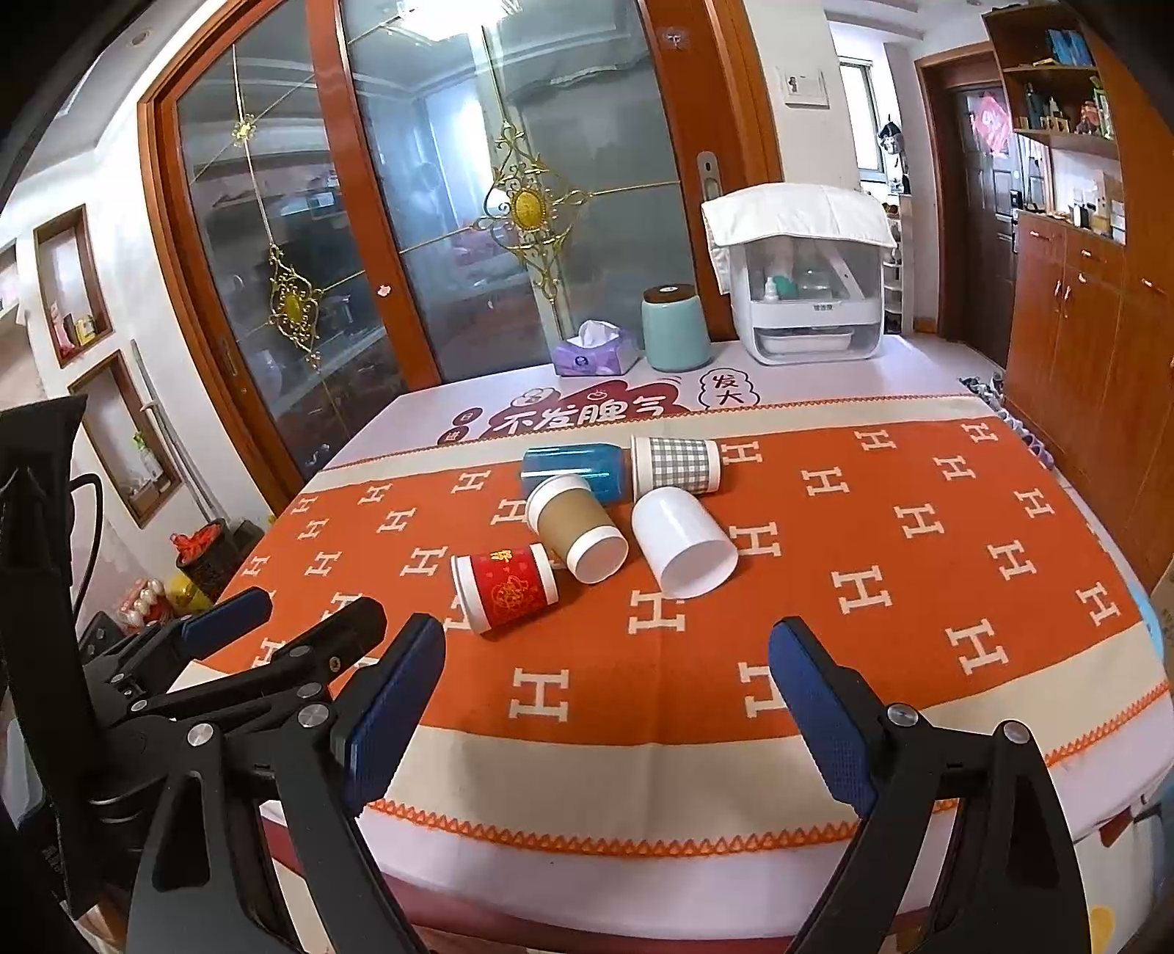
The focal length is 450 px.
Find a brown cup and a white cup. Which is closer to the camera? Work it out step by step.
Brown cup: at (577, 527), depth ≈ 40.1 cm
White cup: at (681, 541), depth ≈ 36.0 cm
Depths: 36.0 < 40.1
Closer to the camera: white cup
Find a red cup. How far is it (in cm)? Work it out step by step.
Position in the image: (507, 588)
Edge pixels: (459, 599), (552, 571)
Apparent size = √((552 − 459)² + (599 − 571)²) = 97 px
True size ≈ 8.3 cm
Distance = focal length × true size / apparent size = 450 × 8.3 / 97 = 38.5 cm
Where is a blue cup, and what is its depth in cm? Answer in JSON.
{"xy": [580, 467], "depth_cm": 48.4}
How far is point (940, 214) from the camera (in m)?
2.150
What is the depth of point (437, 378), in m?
1.027
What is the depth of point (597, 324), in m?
0.810
